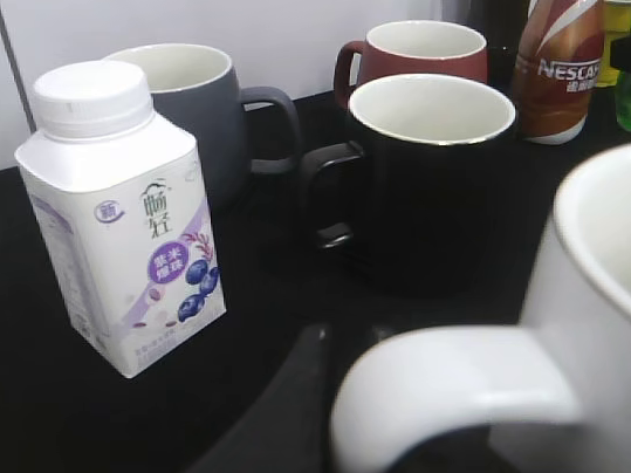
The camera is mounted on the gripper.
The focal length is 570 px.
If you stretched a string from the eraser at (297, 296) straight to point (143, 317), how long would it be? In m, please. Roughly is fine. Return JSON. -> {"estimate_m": null}
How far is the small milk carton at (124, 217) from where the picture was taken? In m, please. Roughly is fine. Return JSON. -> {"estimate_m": 0.21}
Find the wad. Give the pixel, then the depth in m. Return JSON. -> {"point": null, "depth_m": null}
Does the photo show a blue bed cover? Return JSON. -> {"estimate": false}
